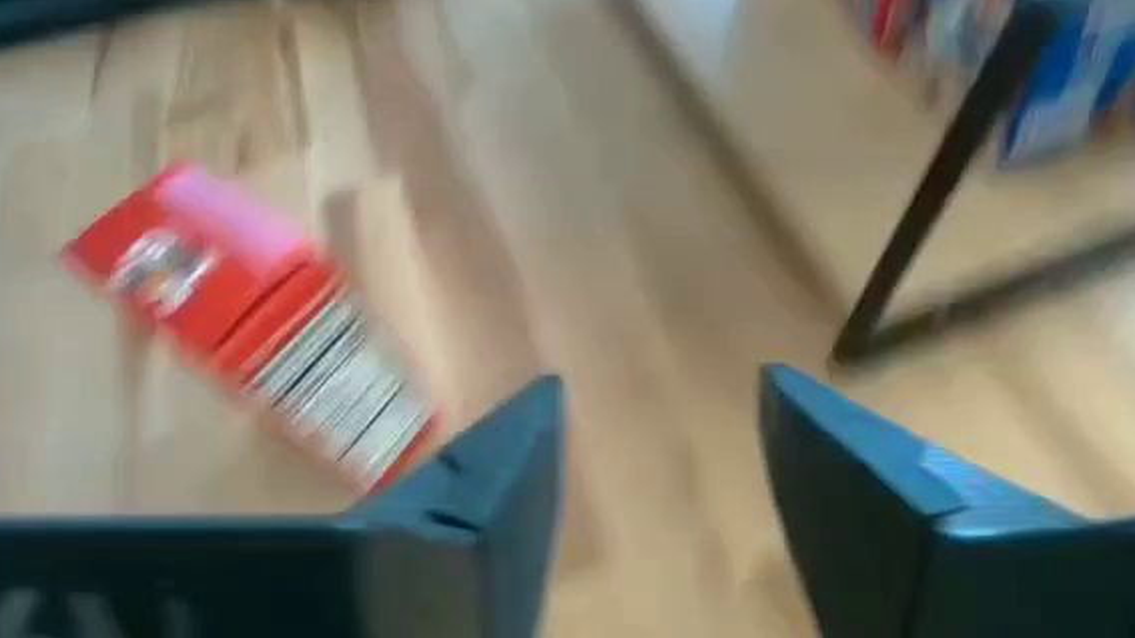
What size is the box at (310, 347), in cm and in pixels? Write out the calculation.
Real span ≈ 13.2 cm
Endpoints: (123, 202), (422, 435)
Span in the image = sqrt((422 - 123)^2 + (435 - 202)^2) = 379 px
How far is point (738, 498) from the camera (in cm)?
25.2
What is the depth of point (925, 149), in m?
0.287
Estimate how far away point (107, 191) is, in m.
0.361
